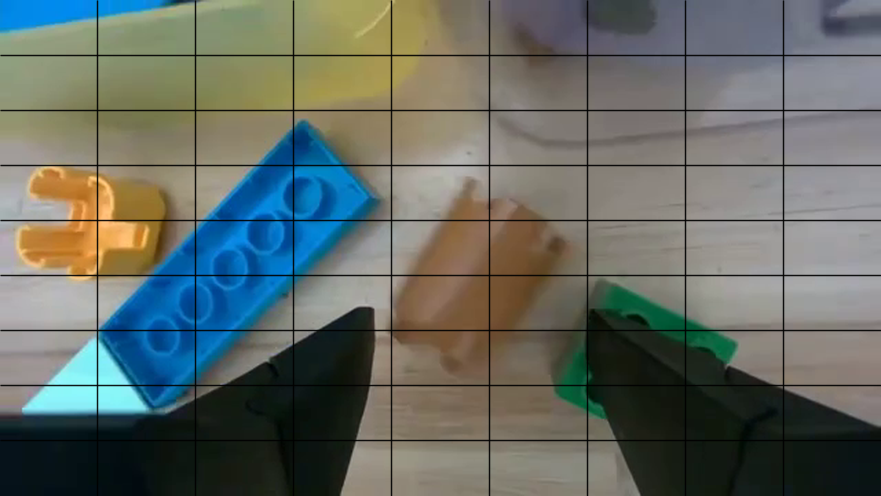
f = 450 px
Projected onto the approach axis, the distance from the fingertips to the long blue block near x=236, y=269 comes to 26mm.
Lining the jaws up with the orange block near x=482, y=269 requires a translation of 1mm to the left and 16mm up.
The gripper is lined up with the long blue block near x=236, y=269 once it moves 71mm to the left and 4mm up.
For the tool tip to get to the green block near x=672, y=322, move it 41mm to the right, 5mm up and 8mm back.
